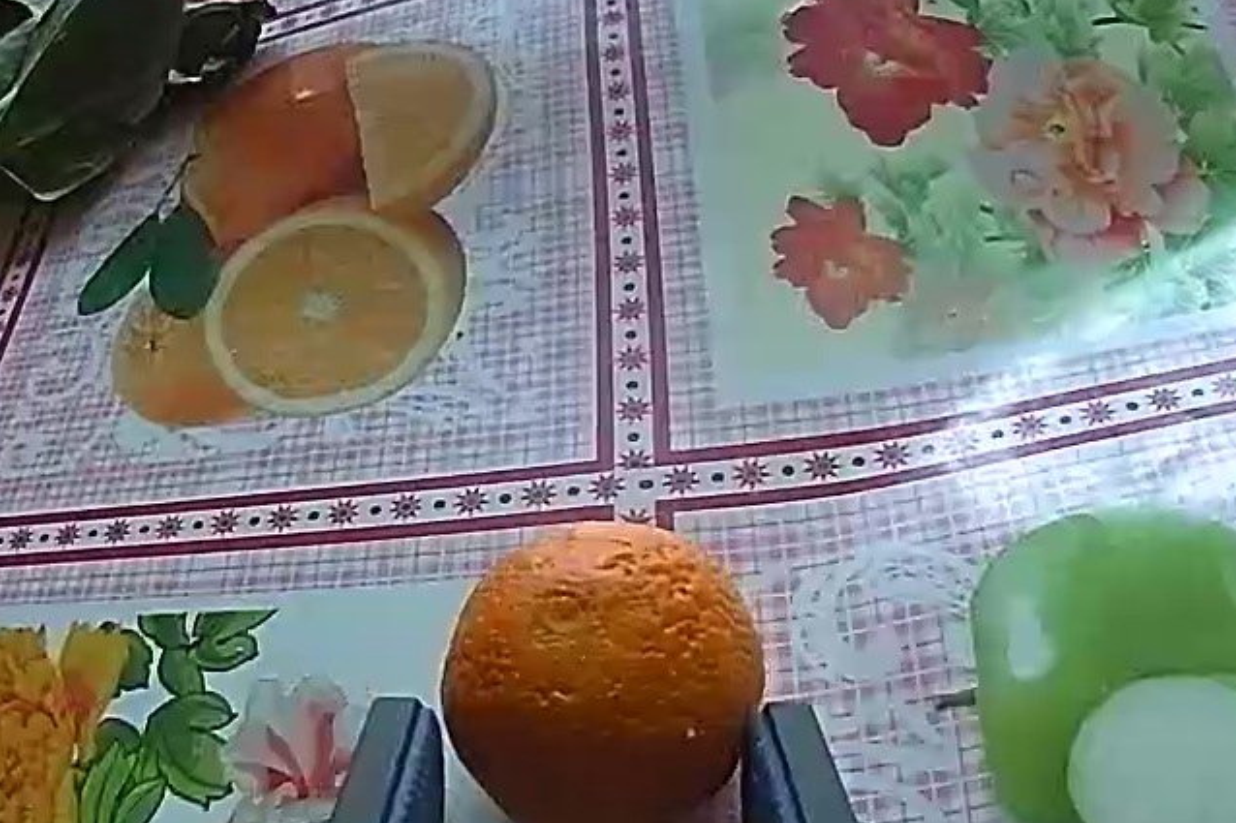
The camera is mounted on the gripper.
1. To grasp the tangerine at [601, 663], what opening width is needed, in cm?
3.3 cm.
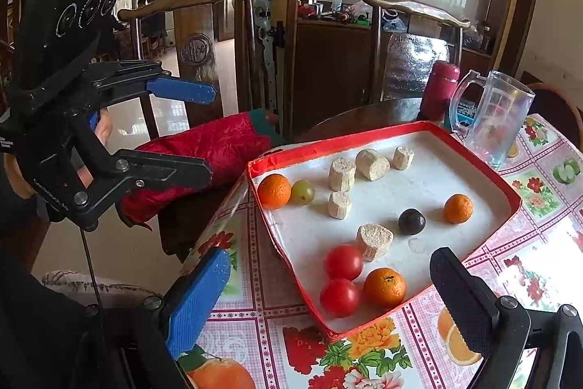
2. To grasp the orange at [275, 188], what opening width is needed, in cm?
3.3 cm.
